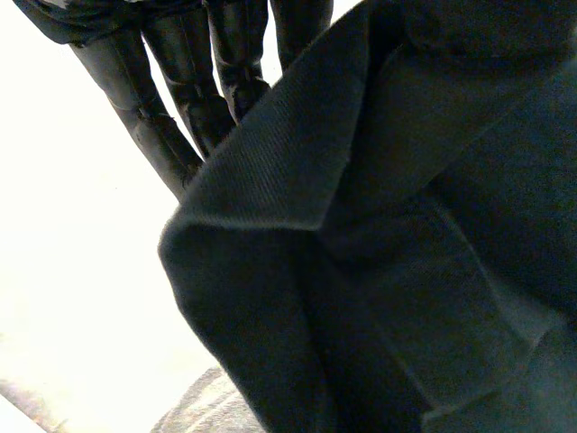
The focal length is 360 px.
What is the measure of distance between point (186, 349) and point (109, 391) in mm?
135

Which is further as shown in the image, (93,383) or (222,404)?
(93,383)

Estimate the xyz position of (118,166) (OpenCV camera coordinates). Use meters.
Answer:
(-0.278, -0.086, 0.573)

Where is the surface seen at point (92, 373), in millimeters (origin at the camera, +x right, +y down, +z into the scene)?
(-321, 252, 572)

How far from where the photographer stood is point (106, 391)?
1.902ft

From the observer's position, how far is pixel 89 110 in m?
0.549

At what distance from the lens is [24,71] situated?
20.36 inches

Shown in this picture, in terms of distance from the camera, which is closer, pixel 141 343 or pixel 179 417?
pixel 179 417

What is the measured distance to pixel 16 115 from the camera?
0.519 m

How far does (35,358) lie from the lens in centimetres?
54.3

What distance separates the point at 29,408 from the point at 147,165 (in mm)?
418

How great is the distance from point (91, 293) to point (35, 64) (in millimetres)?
358

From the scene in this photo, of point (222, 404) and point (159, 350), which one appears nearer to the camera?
point (222, 404)

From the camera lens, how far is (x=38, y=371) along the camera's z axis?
54.5 centimetres

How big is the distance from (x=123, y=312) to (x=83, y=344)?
0.075 m

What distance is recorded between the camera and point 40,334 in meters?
0.544

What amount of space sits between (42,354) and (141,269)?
192 millimetres

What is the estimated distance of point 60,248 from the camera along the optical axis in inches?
21.61

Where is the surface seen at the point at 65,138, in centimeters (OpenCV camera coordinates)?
(-34.6, -12.5, 54.2)

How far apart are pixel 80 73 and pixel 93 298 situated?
1.164ft

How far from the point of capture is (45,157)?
535 millimetres
